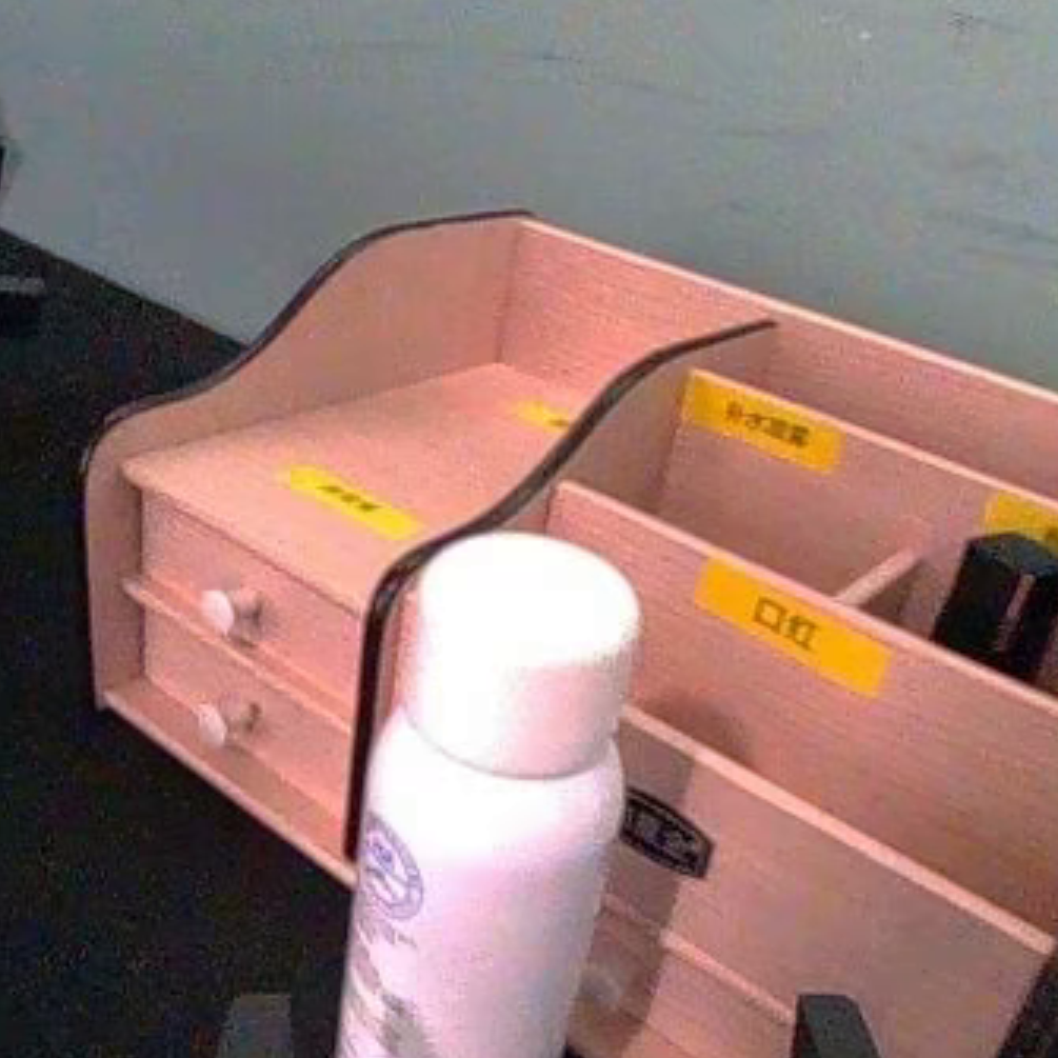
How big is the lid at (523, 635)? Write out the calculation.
Physical size ~ 3.9 cm
Opposite edges: (502, 771), (539, 537)
Size in pixels = sqrt((539 - 502)**2 + (771 - 537)**2) = 237 px
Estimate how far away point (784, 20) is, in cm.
44.8
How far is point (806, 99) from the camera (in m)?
0.45
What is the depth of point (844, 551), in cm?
34.8
